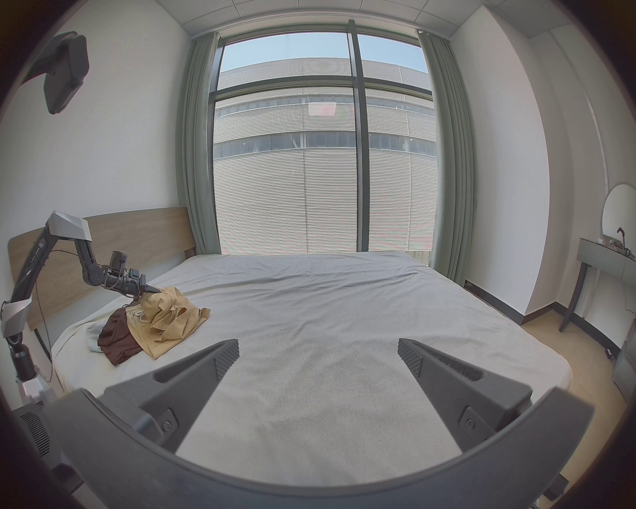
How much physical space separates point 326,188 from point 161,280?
149.1 cm

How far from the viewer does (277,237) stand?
5.264ft

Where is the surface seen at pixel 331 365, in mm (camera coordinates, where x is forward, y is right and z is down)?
(395, 36, 283)

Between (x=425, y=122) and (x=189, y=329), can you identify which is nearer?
(x=189, y=329)

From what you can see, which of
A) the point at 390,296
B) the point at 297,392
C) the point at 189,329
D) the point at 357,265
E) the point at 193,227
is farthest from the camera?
the point at 193,227

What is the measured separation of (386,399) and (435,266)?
150.7cm

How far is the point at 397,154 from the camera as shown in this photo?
133.9 centimetres

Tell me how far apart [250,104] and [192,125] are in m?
0.586

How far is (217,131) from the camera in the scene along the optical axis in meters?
1.330

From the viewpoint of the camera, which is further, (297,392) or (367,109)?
(367,109)

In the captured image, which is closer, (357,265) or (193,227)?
(357,265)

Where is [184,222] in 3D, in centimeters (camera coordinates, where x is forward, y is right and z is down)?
(132.5, -122.6, -29.3)

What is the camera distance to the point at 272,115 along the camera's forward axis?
1.312 metres

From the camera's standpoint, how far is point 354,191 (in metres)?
1.513

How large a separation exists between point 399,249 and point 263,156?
1544 millimetres

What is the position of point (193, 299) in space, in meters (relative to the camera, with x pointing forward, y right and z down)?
(0.701, -0.590, 0.215)

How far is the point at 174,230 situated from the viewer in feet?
3.979

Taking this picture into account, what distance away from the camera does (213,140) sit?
134.6 cm

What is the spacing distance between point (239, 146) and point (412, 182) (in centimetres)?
166.3

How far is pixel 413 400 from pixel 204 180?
1.851 m

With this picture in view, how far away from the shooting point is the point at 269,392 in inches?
12.61

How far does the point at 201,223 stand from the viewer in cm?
138.5

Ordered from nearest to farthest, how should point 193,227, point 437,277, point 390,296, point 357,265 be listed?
point 390,296, point 437,277, point 357,265, point 193,227
